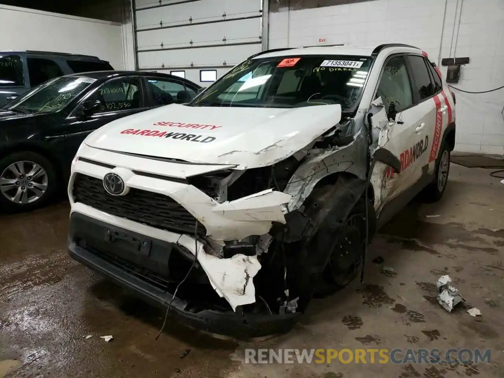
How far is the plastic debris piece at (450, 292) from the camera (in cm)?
244.9
